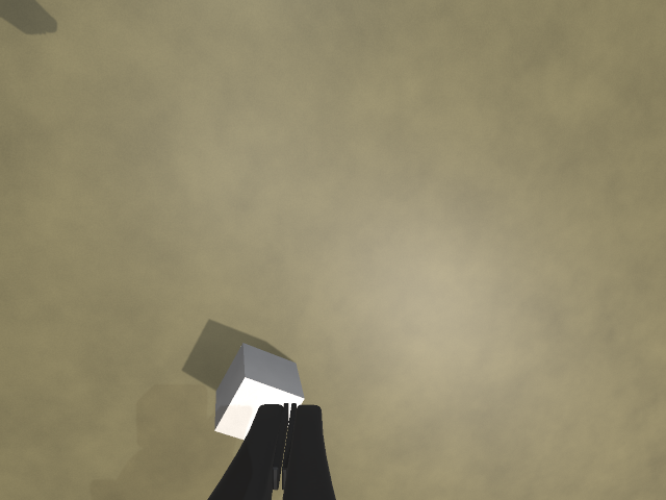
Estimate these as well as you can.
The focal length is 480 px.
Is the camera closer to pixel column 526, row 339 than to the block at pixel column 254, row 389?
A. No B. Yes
A. No
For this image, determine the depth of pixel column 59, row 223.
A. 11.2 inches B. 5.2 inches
A. 11.2 inches
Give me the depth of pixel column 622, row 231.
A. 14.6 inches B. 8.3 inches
A. 14.6 inches
